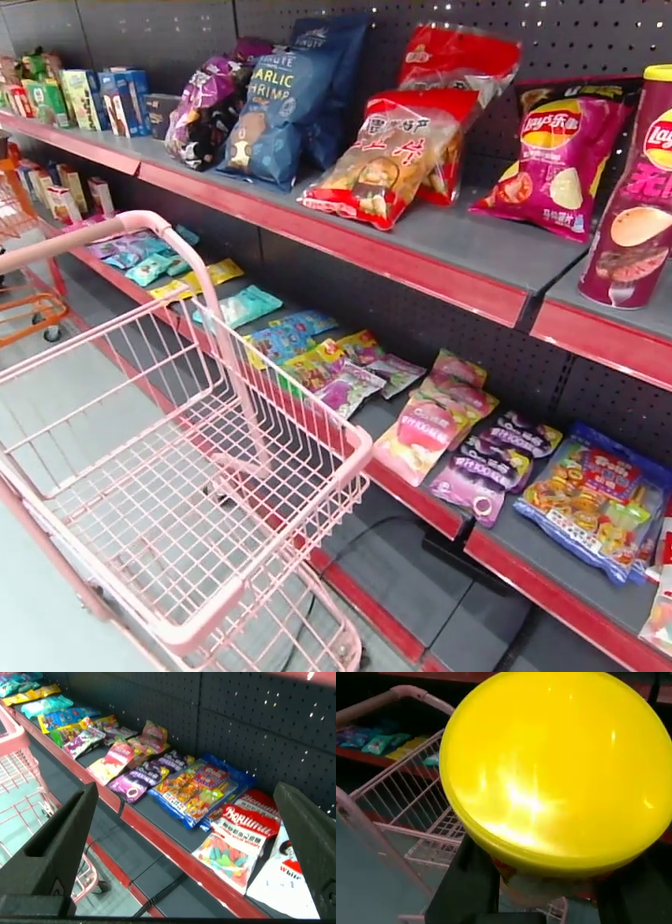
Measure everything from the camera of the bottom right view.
pixel (364, 759) to pixel (434, 676) depth separation (m):
0.4
pixel (355, 730) to pixel (434, 688) depth separation (m):
0.2
viewer distance to pixel (384, 884) (m):
1.2
pixel (359, 856) camera range (m):
1.3
